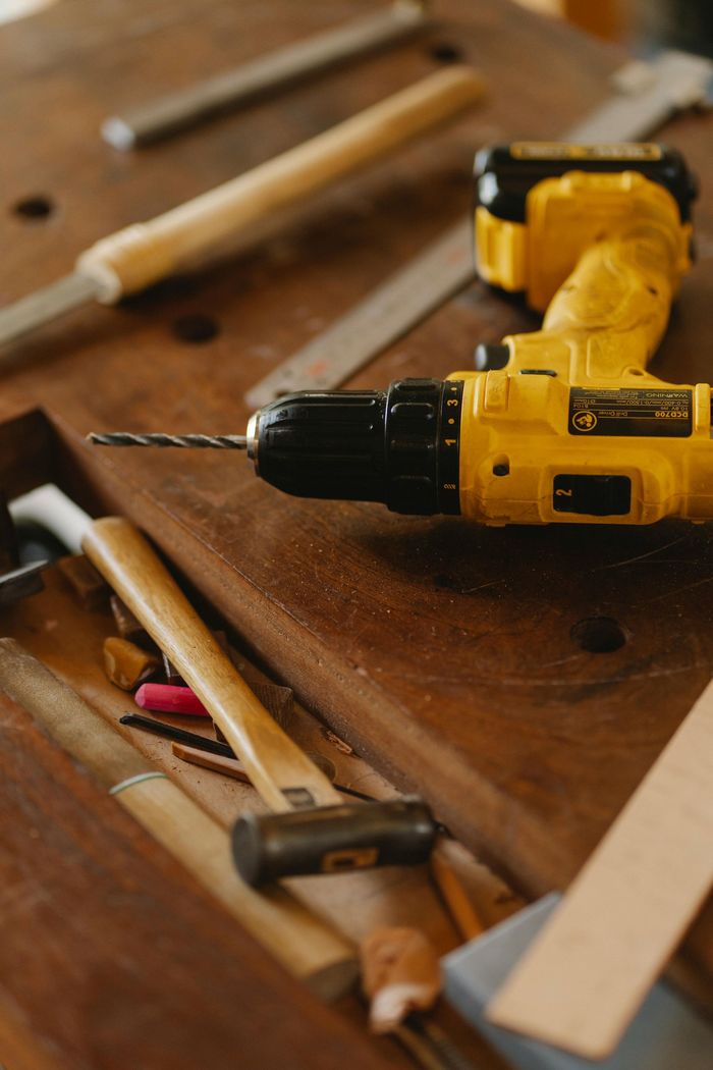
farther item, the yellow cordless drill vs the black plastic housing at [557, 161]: The black plastic housing
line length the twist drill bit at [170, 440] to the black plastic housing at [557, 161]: 25.2 cm
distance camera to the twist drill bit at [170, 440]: 78.1 cm
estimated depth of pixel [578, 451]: 72.1 cm
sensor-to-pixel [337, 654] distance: 72.5 cm
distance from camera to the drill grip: 80.4 cm
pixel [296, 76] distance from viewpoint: 108.2 cm
